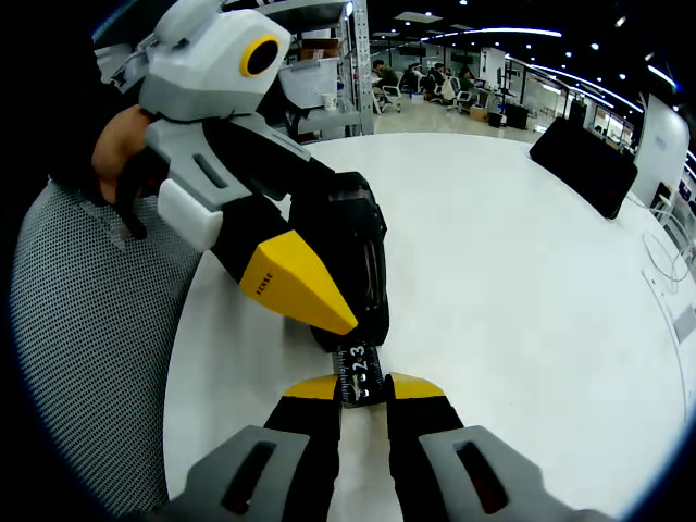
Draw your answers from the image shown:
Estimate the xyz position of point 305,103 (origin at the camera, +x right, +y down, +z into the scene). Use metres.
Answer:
(-0.244, -0.760, 0.857)

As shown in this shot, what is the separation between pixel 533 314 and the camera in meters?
0.134

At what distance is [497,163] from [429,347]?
1.126ft

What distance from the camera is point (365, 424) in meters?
0.105

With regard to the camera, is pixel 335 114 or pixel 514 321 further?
pixel 335 114

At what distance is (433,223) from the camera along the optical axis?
209 millimetres

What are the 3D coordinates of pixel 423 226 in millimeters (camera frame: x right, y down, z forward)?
(61, -38, 206)

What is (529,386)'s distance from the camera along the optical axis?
102mm

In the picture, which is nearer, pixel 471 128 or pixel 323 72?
pixel 323 72

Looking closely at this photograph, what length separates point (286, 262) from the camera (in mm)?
80

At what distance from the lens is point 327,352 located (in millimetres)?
134

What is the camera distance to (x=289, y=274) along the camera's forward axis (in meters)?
0.079

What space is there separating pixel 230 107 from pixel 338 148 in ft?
0.974

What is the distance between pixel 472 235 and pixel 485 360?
118 mm

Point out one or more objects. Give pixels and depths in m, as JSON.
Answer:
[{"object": "blade", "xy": [358, 363], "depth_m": 0.120}]

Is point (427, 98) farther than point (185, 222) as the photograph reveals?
Yes

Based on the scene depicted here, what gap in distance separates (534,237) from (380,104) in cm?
416.5

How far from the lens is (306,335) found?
14.5 cm
